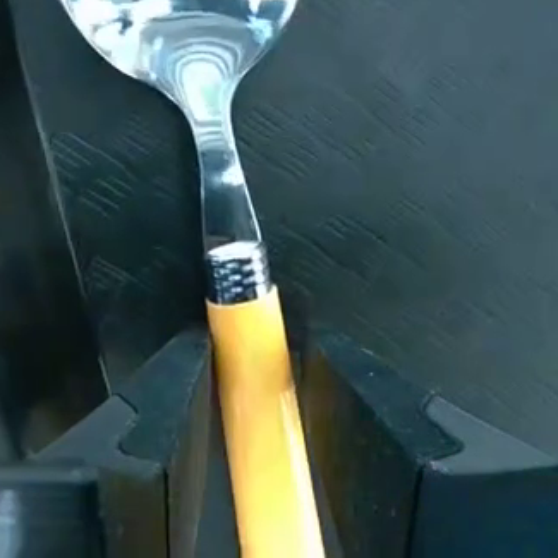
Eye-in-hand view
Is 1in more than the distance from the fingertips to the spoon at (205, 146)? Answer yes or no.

no

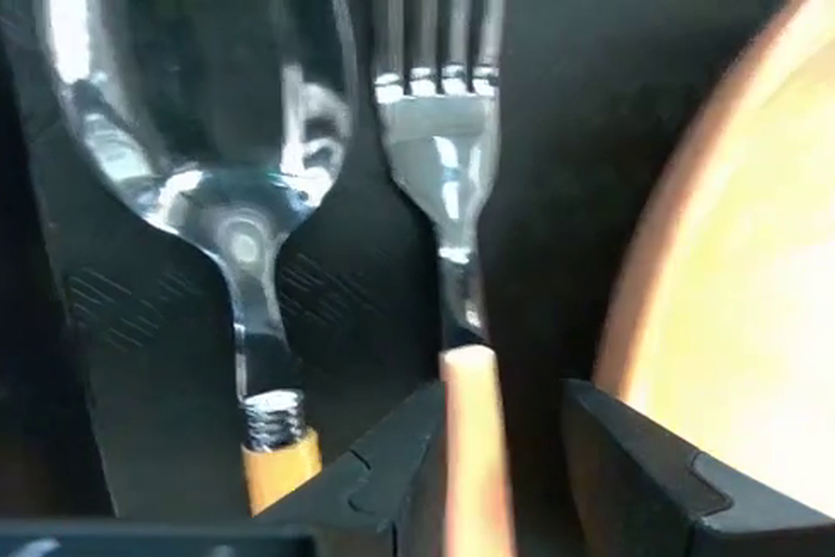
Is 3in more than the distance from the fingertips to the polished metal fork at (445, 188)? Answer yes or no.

yes

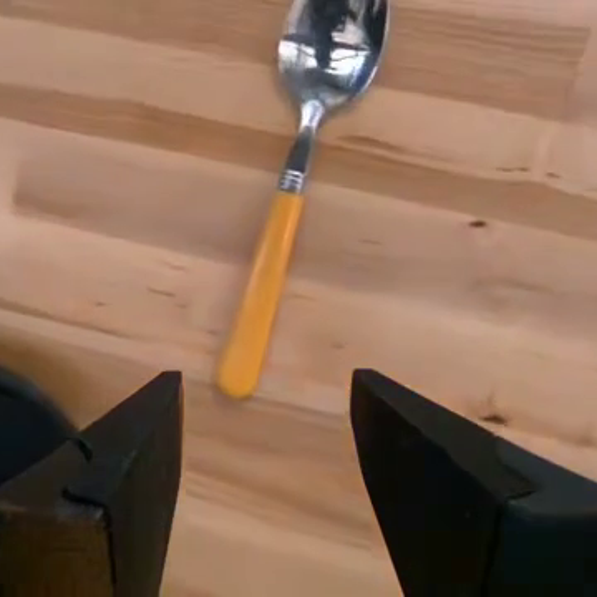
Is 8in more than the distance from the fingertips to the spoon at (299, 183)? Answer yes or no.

yes

